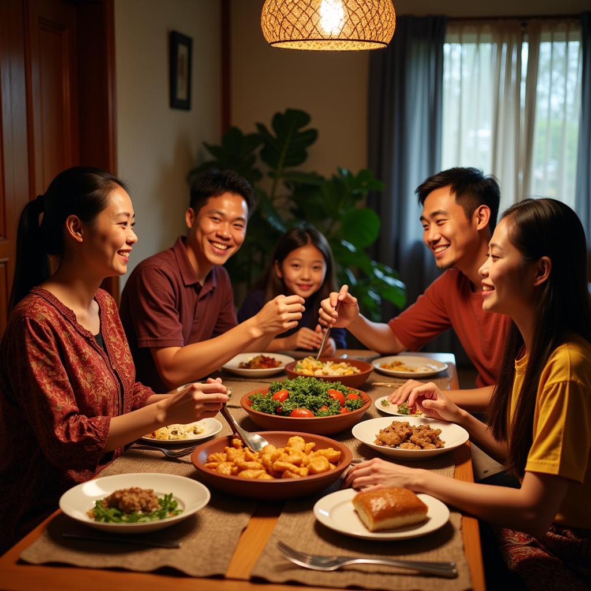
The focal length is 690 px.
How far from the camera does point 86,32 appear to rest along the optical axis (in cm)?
358

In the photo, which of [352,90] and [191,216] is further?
[352,90]

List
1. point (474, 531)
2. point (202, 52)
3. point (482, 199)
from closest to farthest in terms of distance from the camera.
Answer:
point (474, 531)
point (482, 199)
point (202, 52)

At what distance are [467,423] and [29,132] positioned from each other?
2.42 meters

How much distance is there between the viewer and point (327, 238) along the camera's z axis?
4863 mm

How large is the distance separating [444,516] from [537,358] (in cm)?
44

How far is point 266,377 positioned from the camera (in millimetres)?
2480

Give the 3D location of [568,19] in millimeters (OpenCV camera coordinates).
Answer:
(2024, -2050, 5129)

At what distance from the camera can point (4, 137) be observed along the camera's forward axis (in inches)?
117

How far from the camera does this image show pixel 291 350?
9.71 feet

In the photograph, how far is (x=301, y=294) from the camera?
321 centimetres

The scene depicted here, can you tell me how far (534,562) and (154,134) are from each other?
3487mm

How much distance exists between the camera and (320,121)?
556cm

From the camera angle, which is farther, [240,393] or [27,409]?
[240,393]

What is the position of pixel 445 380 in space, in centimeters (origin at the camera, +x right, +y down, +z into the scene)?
(53, 30, 243)

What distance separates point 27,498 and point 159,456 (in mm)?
331

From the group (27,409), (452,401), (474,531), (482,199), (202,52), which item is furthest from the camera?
(202,52)

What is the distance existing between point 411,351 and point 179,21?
2.92 metres

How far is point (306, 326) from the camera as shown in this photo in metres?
3.28

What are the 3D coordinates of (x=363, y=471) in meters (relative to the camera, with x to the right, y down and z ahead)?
(0.14, 0.36, 1.43)

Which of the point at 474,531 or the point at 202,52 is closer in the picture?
the point at 474,531

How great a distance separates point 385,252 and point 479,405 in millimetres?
3416

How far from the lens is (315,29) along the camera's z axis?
6.56ft
